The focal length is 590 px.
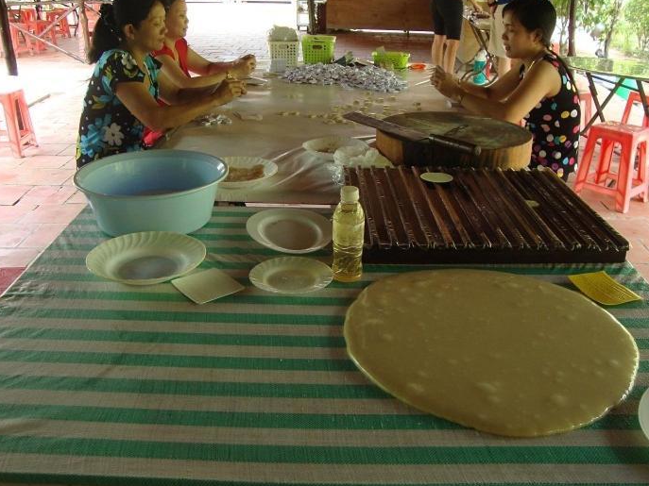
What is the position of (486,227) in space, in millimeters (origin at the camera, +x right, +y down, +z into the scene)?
(335, -32, 1231)

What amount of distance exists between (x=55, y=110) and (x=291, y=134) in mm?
4512

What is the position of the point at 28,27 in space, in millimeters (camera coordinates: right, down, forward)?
(-4688, -3415, 9308)

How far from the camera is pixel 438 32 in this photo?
610 centimetres

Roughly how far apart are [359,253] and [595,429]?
493 millimetres

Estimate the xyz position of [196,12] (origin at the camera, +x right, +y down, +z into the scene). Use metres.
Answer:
(-3.20, -5.73, 14.60)

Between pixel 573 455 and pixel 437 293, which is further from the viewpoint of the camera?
pixel 437 293

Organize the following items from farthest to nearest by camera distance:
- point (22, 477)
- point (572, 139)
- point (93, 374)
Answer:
1. point (572, 139)
2. point (93, 374)
3. point (22, 477)

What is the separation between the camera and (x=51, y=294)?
107 centimetres

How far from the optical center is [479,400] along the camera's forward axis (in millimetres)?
816

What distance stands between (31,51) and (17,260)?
24.2 ft

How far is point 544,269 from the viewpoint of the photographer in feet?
3.85

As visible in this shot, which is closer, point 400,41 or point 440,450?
point 440,450

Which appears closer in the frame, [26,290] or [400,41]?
[26,290]

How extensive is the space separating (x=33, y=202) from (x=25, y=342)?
2951 millimetres

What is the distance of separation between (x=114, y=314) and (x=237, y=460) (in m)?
0.40

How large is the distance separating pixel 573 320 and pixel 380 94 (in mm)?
1926

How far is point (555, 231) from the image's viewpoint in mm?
1214

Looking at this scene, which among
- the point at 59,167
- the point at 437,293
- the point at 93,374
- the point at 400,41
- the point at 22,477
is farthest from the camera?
the point at 400,41

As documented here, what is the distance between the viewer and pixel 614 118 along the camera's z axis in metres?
5.58

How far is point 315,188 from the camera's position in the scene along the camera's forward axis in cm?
163

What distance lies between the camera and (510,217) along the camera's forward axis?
4.17ft

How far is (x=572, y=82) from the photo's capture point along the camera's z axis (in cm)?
239
